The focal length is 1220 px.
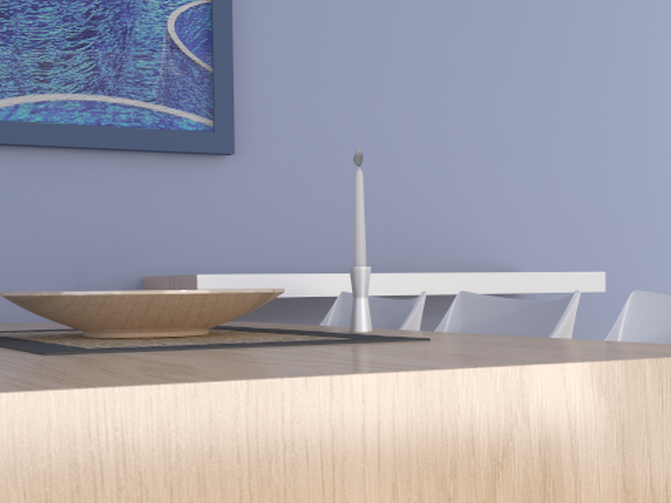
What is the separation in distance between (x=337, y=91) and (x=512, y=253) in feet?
2.67

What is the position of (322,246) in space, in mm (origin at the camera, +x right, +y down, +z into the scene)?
(-38, -14, 3777)

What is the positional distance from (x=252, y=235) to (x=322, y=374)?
2491 mm

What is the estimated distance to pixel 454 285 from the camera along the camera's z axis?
344cm

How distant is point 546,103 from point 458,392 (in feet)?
9.94

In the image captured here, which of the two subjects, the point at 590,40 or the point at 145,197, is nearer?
the point at 145,197

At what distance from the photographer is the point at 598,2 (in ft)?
14.0

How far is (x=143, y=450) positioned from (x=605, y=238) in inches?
131

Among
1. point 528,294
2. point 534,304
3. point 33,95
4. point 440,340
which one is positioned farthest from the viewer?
point 528,294

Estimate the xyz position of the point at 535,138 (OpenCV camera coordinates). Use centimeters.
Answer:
(68, -39, 413)

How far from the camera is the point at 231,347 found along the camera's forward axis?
1761 millimetres

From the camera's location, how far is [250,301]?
6.93 ft

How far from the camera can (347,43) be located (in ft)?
12.6

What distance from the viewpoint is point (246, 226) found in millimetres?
3674

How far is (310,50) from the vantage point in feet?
12.4

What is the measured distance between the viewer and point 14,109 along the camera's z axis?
3.33m

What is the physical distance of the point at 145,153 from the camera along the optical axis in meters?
3.55

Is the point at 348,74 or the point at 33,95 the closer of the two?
the point at 33,95

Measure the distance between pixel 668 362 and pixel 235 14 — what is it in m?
2.54

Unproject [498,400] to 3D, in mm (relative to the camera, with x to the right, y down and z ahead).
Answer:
(173, 158, 1281)

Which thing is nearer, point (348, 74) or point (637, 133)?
point (348, 74)

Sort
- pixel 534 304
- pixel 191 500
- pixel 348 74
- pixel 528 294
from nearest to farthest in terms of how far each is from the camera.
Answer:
pixel 191 500 → pixel 534 304 → pixel 348 74 → pixel 528 294

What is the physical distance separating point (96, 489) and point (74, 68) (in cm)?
246
